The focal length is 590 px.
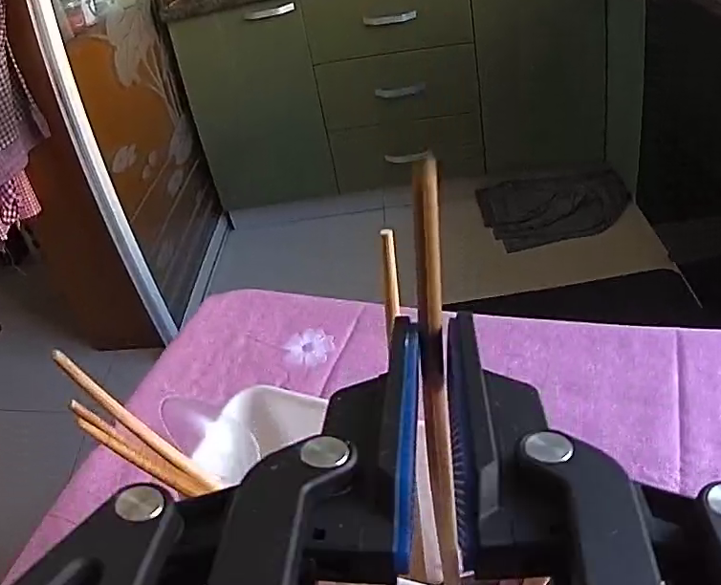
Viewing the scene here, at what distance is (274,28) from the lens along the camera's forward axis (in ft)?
4.985

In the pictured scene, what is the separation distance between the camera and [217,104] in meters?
1.682

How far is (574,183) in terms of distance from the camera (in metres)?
1.803

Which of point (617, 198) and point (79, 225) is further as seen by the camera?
point (617, 198)

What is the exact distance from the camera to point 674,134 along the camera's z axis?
121.1cm

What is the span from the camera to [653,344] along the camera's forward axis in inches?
16.24

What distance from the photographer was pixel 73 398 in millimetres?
1503

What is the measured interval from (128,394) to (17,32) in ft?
3.081

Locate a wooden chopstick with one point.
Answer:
(427, 233)

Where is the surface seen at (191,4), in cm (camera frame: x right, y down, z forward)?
(-50.2, -79.7, 148.8)

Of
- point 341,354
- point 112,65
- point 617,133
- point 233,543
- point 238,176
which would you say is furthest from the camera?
point 238,176

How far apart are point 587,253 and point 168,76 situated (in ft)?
4.393

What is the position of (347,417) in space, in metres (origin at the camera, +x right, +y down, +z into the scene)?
(-0.002, 0.022, 0.102)

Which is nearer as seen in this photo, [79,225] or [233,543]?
[233,543]

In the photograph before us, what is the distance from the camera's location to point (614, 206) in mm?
1690

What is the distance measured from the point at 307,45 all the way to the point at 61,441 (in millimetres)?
1284

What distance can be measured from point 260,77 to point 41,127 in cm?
70.1

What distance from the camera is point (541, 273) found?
1.575 metres
